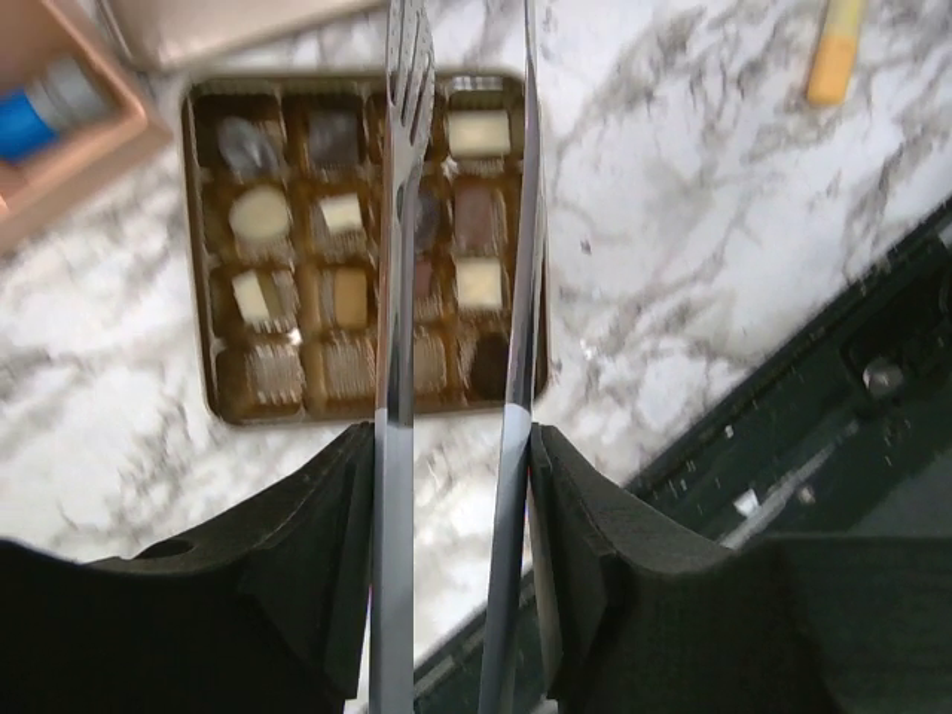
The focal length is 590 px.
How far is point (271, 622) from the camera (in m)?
0.071
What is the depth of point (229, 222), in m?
0.309
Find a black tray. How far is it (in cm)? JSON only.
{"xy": [830, 439], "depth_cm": 41.3}
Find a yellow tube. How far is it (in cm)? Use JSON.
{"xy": [835, 60], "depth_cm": 37.2}
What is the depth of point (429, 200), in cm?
33.4
